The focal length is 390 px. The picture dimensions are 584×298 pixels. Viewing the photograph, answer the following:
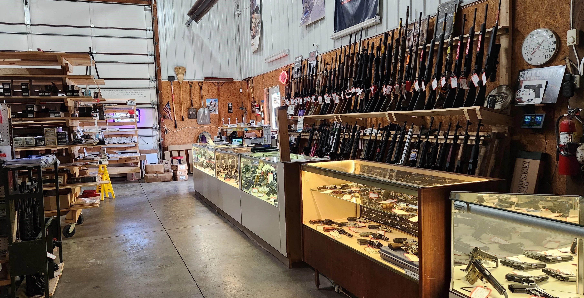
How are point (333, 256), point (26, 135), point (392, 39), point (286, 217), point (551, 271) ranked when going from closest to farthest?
point (551, 271)
point (333, 256)
point (286, 217)
point (392, 39)
point (26, 135)

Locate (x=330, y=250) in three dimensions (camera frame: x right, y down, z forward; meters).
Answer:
(0.30, 0.78, 2.98)

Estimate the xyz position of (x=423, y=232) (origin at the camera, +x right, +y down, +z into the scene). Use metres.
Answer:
(0.71, 0.45, 2.07)

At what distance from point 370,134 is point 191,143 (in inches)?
302

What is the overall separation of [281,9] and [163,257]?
5914 millimetres

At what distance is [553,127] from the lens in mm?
2980

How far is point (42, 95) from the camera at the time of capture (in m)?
5.09

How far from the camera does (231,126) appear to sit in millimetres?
9031

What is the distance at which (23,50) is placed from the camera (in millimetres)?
9305

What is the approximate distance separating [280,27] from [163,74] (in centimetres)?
408

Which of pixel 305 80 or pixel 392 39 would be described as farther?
pixel 305 80

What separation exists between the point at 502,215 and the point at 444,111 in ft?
5.50

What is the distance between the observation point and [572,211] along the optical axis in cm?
168

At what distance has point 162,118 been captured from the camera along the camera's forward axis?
10.7 metres

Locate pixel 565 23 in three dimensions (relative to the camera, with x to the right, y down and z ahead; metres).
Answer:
(2.04, -0.94, 2.88)

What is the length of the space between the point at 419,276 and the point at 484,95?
1901 mm

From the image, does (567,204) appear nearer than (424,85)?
Yes

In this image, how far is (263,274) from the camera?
3578 millimetres

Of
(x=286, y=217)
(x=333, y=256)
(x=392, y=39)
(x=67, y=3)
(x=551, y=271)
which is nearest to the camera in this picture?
(x=551, y=271)

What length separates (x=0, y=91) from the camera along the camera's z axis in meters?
5.10

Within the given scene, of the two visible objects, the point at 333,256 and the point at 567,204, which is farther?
the point at 333,256

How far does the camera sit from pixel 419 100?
11.8 feet

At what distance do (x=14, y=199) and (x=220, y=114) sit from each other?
848 cm
